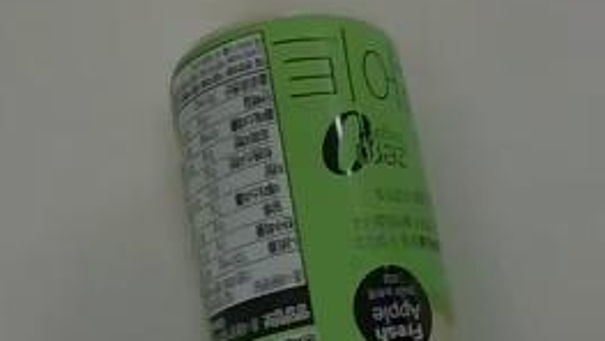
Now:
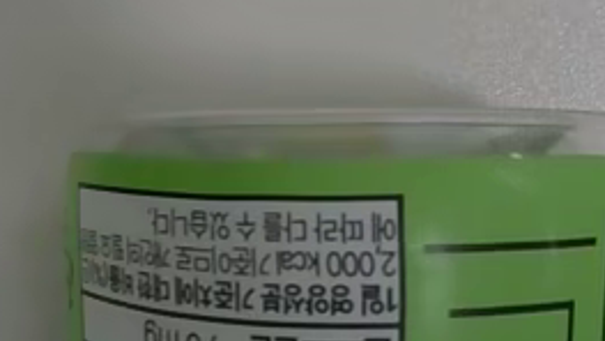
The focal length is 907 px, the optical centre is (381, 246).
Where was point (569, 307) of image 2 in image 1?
[329, 59]
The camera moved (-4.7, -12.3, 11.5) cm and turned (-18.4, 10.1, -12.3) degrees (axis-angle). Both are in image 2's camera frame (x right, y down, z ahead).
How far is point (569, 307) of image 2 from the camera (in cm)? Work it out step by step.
Match in image 1: (329, 59)
Lens distortion: small
Corrected for the turn = (329, 59) rotated by (18.4, -10.1, 12.3) degrees = (230, -313)
Disparity in y = -313 - 307 = -620 px
Pixels from centre = -313 - 246 = -559 px
Depth = (focal length * move down - pixels from centre * move ahead) / disparity = (907 * (-12.3) - (-559) * 11.5) / (-620) = (-11156.1 - (-6428.5)) / (-620) = -4727.6 / (-620) = 7.6 cm
